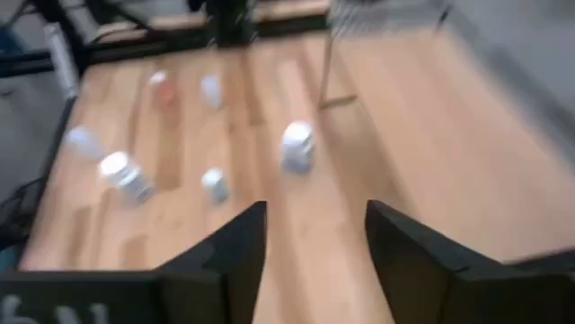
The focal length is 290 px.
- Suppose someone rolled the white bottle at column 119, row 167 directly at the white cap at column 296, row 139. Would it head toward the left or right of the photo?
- right
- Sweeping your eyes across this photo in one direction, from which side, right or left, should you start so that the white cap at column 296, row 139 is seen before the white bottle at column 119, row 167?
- right
